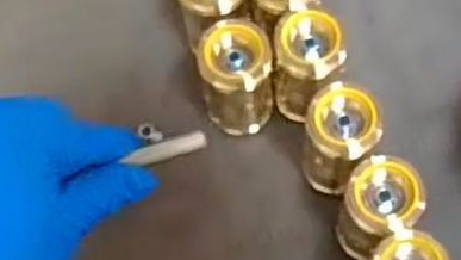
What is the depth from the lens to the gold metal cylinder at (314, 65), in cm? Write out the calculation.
Edges: (300, 9), (302, 123)
Real size across the line of sight ≈ 5.1 cm
Size in pixels = √((302 − 300)² + (123 − 9)²) = 114 px
Focal length ≈ 830 px
Depth = focal length × real size ÷ size in pixels = 830 × 5.1 ÷ 114 = 37.1 cm
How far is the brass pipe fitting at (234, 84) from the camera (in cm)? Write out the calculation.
Edges: (234, 18), (237, 137)
Real size across the line of sight ≈ 5.4 cm
Size in pixels = √((237 − 234)² + (137 − 18)²) = 119 px
Depth = focal length × real size ÷ size in pixels = 830 × 5.4 ÷ 119 = 37.7 cm
